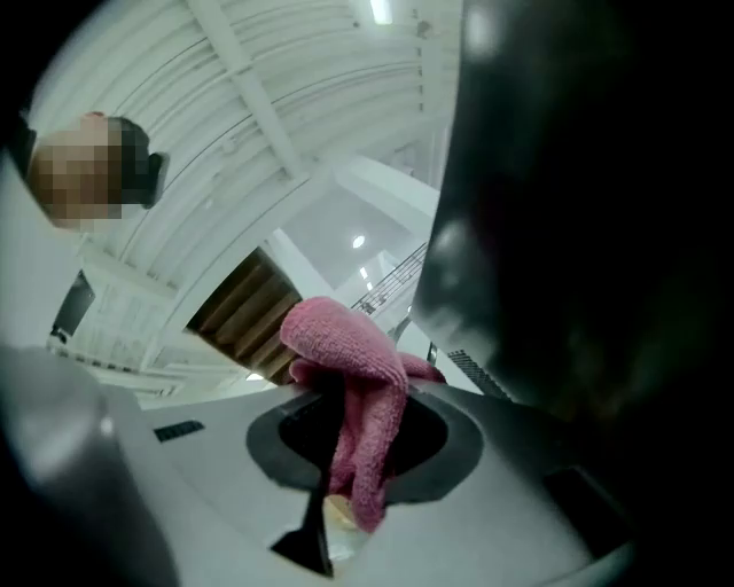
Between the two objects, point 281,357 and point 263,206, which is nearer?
point 263,206

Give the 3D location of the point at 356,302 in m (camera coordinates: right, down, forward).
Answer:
(-0.336, 0.489, 7.162)

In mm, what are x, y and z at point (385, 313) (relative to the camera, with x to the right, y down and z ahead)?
(867, 928, 6832)

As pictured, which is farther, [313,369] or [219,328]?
[219,328]

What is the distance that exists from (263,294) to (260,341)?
0.668 metres

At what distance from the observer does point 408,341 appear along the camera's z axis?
1.204 meters

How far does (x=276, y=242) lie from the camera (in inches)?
56.22

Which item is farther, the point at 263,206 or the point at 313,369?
the point at 263,206

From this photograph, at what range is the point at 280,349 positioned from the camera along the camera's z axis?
7.114ft

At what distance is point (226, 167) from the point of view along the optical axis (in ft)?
3.317

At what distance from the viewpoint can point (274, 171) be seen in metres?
1.316

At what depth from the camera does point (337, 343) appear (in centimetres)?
7.3

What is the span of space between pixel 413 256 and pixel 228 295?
6.903m

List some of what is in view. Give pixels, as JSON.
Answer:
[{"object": "cloth", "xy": [354, 391]}, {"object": "dark fridge wall", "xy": [572, 229]}]

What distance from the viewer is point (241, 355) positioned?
1.919 meters

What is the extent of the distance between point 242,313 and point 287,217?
124.9cm

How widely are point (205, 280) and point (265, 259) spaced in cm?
62.9

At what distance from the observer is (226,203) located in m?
1.215
